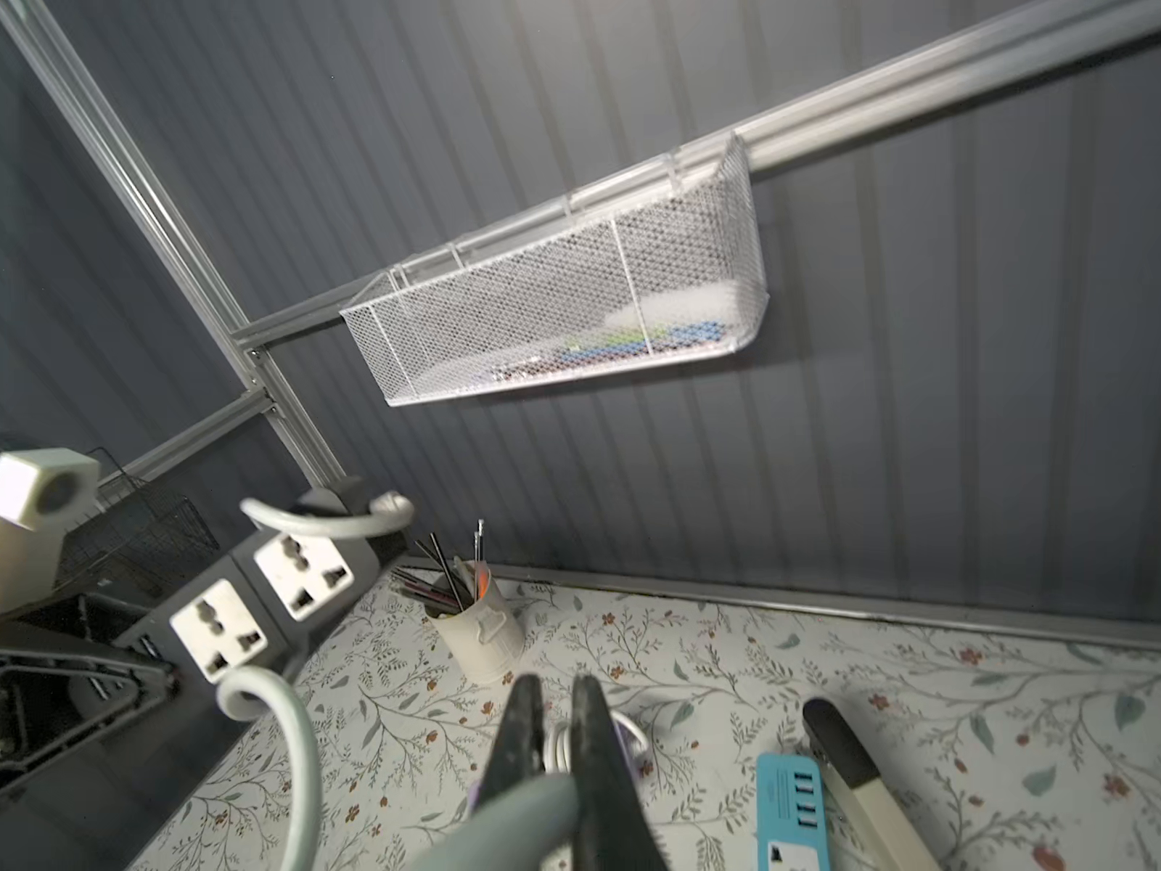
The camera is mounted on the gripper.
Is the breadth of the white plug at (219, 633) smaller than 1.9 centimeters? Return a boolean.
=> False
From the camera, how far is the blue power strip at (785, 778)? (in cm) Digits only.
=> 39.6
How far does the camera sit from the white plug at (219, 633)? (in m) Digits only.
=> 0.218
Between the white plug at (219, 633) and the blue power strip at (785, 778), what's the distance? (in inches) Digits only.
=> 16.5
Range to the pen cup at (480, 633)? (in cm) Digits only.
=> 59.0
